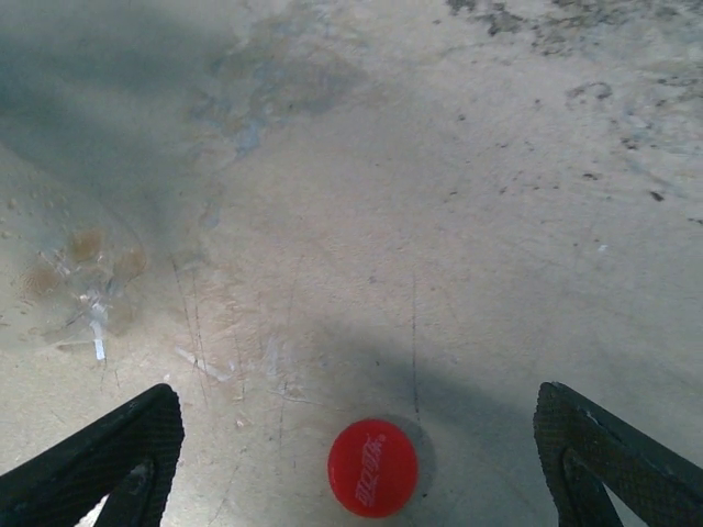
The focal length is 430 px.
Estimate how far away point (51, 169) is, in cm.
20.9
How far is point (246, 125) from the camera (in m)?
0.21
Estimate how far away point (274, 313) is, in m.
0.17
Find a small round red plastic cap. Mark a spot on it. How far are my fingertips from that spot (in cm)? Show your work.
Where the fingertips would meet: pixel (358, 407), depth: about 9.6 cm
Small round red plastic cap: pixel (371, 461), depth: about 14.0 cm
Ahead = object depth - fingertip depth = 14.0 - 9.6 = 4.4 cm
Right of the fingertips: about 0.5 cm
Down from the fingertips: about 3.3 cm
Straight-line distance = sqrt(ahead^2 + right^2 + down^2) = sqrt(4.4^2 + 0.5^2 + 3.3^2) = 5.5 cm
